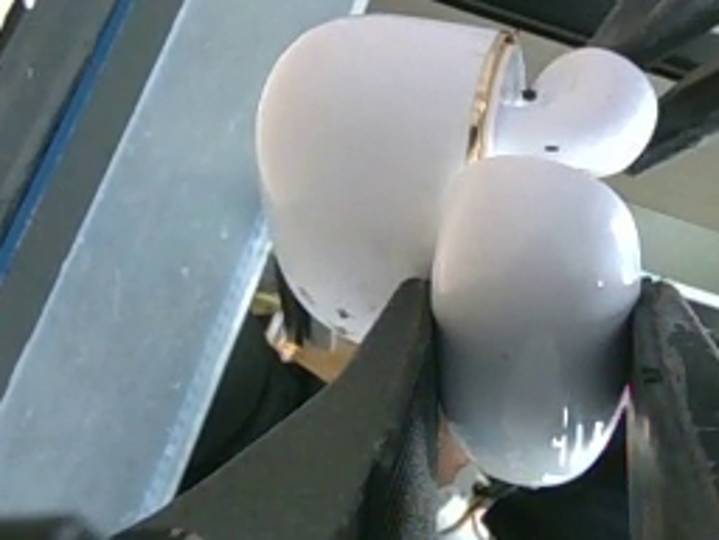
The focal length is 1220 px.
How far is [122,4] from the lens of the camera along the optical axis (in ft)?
1.368

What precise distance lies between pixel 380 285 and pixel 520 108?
0.025 metres

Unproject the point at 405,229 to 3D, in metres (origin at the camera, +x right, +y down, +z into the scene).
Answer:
(0.005, -0.005, 0.134)

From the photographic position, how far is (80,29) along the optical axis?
1.288 feet

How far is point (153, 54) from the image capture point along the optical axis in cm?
46.1

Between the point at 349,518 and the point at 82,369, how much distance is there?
1.523 ft

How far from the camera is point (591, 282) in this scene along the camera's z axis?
122 mm

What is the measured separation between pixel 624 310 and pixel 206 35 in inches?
17.22

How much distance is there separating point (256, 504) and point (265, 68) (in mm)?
613

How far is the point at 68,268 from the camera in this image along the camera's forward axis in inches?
18.19

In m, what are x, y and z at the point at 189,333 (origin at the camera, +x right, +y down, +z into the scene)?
(-0.096, 0.035, 0.738)

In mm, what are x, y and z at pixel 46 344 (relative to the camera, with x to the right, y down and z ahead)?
(-112, 26, 470)

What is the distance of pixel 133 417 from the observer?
0.670 m

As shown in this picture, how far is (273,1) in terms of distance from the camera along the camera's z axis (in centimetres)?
64.3

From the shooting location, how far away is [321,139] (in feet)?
0.444

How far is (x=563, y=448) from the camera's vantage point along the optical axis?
5.06 inches

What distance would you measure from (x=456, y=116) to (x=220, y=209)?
575 mm

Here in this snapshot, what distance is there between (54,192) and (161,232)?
0.164 metres
